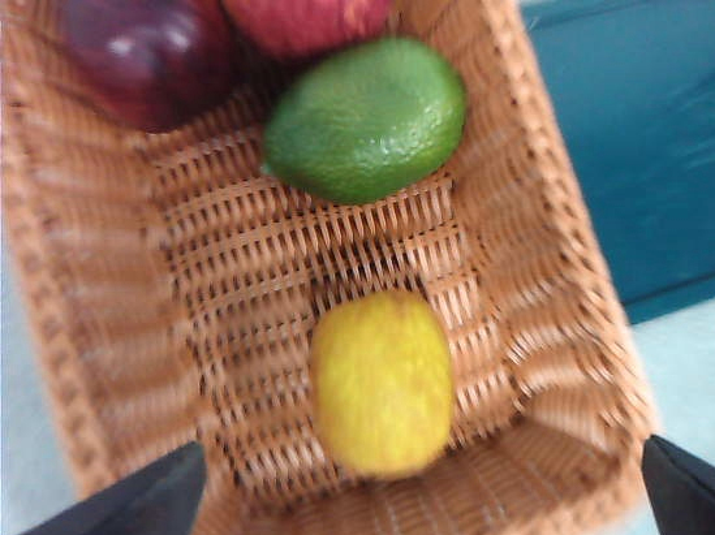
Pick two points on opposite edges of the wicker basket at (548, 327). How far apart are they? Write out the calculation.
True size ≈ 19.6 cm
Edges: (38, 360), (578, 189)
Size in the image = √((578 − 38)² + (360 − 189)²) = 566 px
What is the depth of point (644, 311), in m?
0.280
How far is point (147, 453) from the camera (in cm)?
21.4
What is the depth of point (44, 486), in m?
0.248
